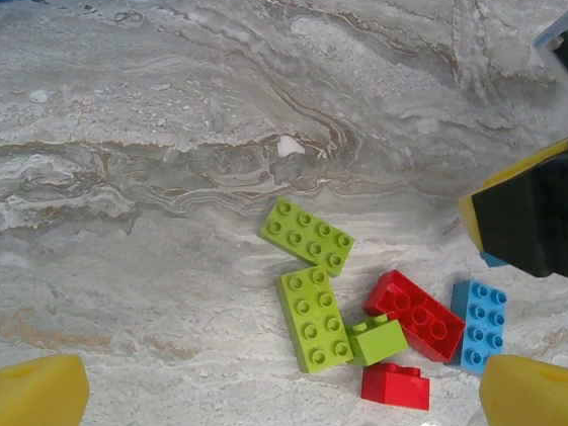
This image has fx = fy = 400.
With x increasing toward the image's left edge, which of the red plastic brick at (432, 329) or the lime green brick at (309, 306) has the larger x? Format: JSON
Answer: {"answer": "the lime green brick"}
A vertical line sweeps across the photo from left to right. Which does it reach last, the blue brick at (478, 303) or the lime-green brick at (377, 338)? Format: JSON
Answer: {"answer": "the blue brick"}
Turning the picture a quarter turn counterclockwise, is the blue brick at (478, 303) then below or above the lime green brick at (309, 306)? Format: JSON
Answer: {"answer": "above"}
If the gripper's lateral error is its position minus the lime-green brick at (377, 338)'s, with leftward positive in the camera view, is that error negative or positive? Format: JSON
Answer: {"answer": "positive"}
